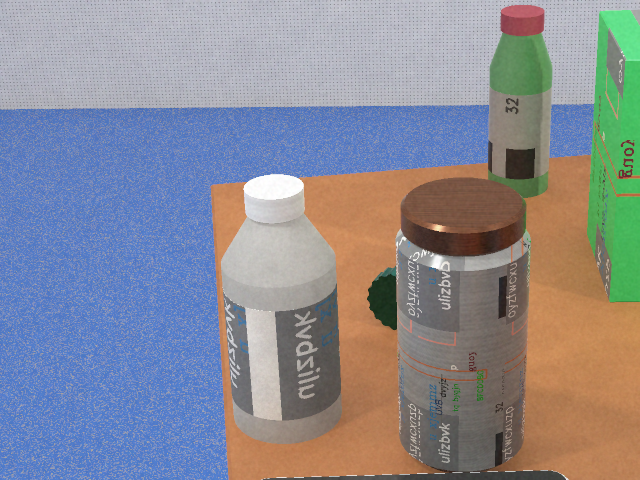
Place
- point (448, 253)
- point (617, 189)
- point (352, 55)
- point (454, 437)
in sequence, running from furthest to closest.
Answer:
point (352, 55) > point (617, 189) > point (454, 437) > point (448, 253)

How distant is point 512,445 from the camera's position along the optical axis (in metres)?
0.66

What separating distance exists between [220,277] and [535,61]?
0.865 ft

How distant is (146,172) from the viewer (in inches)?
119.80

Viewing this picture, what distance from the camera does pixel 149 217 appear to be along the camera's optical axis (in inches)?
111.27

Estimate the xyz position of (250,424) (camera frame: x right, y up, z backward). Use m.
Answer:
(-0.037, -0.097, -0.692)

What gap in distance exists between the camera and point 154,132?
128.44 inches

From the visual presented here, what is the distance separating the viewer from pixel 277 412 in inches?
26.78

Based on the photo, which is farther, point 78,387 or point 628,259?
point 78,387

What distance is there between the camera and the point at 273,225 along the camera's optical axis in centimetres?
64.9

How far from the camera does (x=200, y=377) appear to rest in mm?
2250

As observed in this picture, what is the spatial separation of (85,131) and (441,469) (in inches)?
107.82

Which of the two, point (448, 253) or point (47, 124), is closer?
point (448, 253)

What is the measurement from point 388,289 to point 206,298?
174.1cm

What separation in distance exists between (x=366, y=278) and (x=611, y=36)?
21.6 cm

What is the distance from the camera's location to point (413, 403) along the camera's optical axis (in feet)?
2.13

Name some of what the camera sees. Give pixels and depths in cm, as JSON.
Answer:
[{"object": "bottle", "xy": [281, 318], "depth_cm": 65.4}]

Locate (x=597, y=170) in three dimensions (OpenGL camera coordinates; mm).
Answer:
(178, 44, -839)
